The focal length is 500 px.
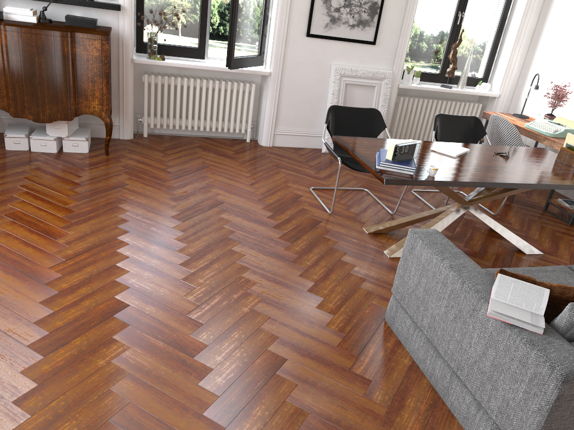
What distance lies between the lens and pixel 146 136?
5.90m

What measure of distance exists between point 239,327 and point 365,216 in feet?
6.98

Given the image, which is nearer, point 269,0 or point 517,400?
point 517,400

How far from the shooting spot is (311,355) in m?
2.75

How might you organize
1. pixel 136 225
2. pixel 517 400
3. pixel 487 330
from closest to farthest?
pixel 517 400 → pixel 487 330 → pixel 136 225

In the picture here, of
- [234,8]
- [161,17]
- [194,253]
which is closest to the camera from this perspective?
[194,253]

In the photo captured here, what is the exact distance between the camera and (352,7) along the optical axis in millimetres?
5751

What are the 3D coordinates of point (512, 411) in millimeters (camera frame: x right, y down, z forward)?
(956, 787, 2106)

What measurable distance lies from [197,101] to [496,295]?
4.52m

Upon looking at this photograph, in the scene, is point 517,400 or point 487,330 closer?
point 517,400

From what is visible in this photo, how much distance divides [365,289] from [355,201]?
5.32 ft

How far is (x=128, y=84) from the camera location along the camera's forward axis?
5.46 meters

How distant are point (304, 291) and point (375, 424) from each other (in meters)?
1.13

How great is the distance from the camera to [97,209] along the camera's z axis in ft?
13.2

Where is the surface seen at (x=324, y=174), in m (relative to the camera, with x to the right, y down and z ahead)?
(0.42, -0.58, 5.55)

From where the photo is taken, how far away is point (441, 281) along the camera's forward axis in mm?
2583

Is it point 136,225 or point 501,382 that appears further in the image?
point 136,225

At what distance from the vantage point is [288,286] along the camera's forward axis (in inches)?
132

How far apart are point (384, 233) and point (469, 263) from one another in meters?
1.79

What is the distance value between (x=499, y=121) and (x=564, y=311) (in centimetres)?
370

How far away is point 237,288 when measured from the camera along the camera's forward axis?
10.7ft

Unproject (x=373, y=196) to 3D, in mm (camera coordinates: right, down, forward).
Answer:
(888, -298, 5095)

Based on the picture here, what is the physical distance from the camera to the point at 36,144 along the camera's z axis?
195 inches
